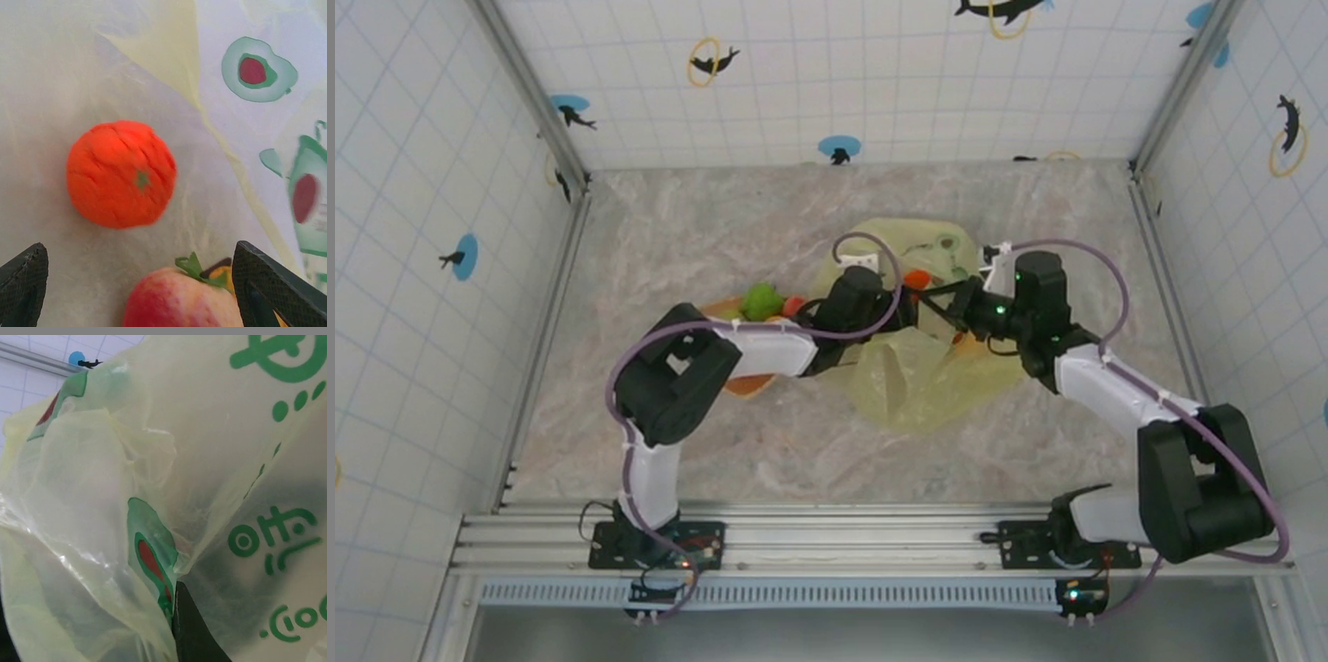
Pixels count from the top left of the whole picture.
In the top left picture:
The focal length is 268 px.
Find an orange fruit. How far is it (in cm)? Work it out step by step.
Pixel: (122, 174)
Opposite edges: (121, 121), (121, 228)
Apparent size = 228 − 121 = 107 px
Actual size ≈ 5.9 cm
Distance = focal length × actual size ÷ apparent size = 268 × 5.9 ÷ 107 = 14.8 cm
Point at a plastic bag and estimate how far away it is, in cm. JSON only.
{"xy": [2, 123], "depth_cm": 15.3}
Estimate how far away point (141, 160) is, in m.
0.139
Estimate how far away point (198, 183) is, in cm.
23.5
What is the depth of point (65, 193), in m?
0.160
